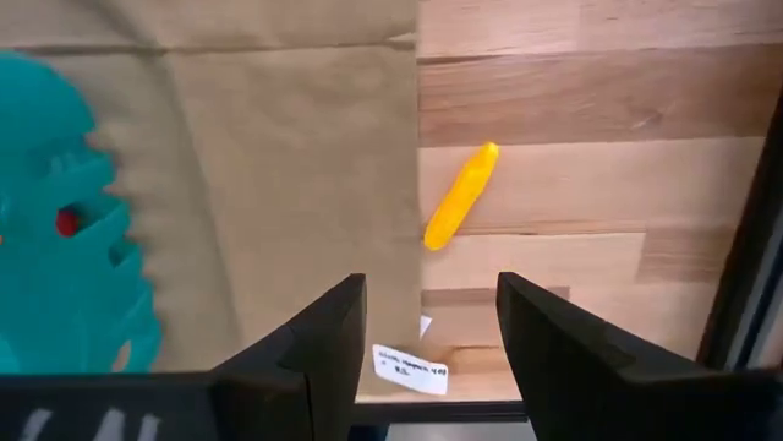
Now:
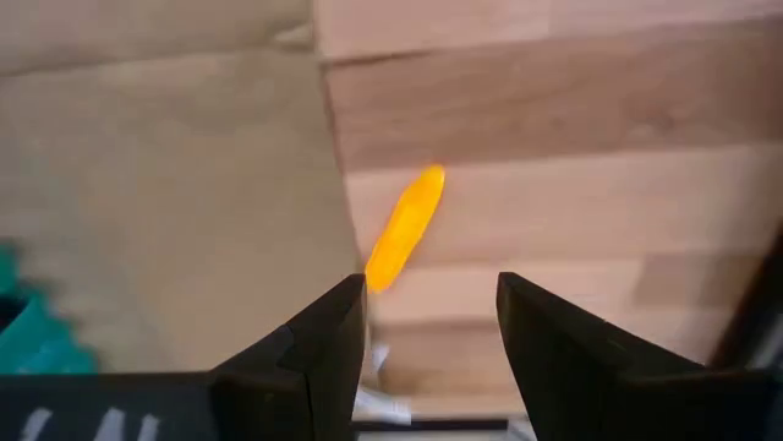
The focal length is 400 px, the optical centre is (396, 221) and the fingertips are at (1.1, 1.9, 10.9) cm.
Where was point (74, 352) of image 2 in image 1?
[151, 311]
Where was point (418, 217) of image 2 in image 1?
[474, 186]
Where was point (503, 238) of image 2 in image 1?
[536, 208]
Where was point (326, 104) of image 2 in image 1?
[417, 92]
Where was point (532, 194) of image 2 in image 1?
[560, 170]
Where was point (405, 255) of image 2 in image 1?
[459, 220]
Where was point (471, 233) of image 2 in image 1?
[512, 203]
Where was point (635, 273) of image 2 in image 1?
[639, 245]
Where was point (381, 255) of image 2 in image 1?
[440, 219]
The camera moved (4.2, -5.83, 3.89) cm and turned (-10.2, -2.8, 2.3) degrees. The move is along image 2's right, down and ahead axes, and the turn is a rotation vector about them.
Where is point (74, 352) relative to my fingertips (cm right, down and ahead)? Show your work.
Same point in image 1: (151, 311)
Lens distortion: small
With the camera's turn undone = (151, 311) rotated by (10.2, 2.8, -2.3) degrees = (185, 246)
Shift in x = 185 - 74 = 111 px
Pixels from centre = 185 - 396 = -211 px
Depth = (focal length * move right - pixels from centre * move ahead) / shift = (400 * 4.2 - (-211) * 3.89) / 111 = (1680 - (-820.79)) / 111 = 2500.79 / 111 = 22.5 cm
Right of the camera ~ -18.4 cm
Down from the camera ~ 7.4 cm
From the fingertips = (right, down, depth) - fingertips = (-18.4, 7.4, 22.5) - (1.1, 1.9, 10.9) = (-19.5, 5.5, 11.6) cm
Between the fingers? no
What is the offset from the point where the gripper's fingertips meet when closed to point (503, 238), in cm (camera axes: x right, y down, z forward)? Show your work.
Same point in image 1: (536, 208)
Lens distortion: small
With the camera's turn undone = (536, 208) rotated by (10.2, 2.8, -2.3) degrees = (560, 128)
Shift in y = 128 - 238 = -110 px
Pixels from centre = 128 - 221 = -93 px
Depth = (focal length * move down - pixels from centre * move ahead) / shift = (400 * (-5.83) - (-93) * 3.89) / (-110) = (-2332 - (-361.77)) / (-110) = -1970.23 / (-110) = 17.9 cm
Right of the camera = (x - centre x) * depth / focal length = (503 - 396) * 17.9 / 400 = 4.8 cm
Down from the camera = (y - centre y) * depth / focal length = (238 - 221) * 17.9 / 400 = 0.8 cm
From the fingertips = (right, down, depth) - fingertips = (4.8, 0.8, 17.9) - (1.1, 1.9, 10.9) = (3.7, -1.1, 7.0) cm
Between the fingers? no
